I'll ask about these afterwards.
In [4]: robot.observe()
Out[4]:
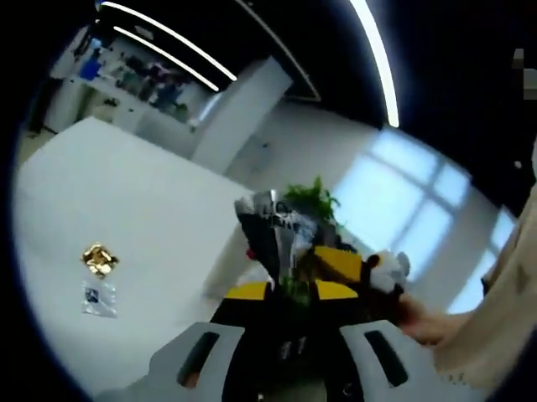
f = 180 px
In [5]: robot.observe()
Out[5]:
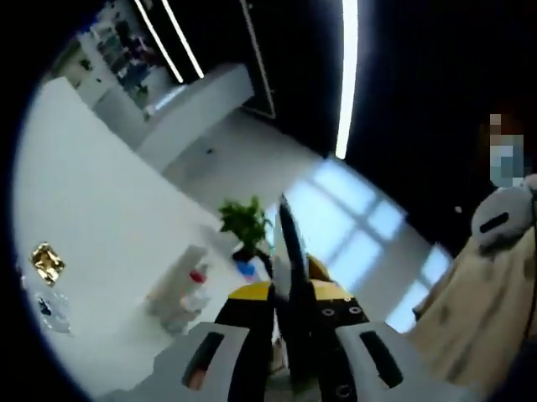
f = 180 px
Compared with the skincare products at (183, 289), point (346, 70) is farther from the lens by 100 cm.
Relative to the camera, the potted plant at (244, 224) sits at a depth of 104 cm.
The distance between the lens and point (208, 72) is 214 cm.
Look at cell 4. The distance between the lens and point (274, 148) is 308 cm.
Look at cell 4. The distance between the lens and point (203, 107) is 429 cm.
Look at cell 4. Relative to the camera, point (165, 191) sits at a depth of 52 cm.
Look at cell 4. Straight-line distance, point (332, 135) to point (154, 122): 248 cm.
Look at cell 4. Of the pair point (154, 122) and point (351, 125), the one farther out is point (351, 125).
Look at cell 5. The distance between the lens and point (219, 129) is 315 cm.
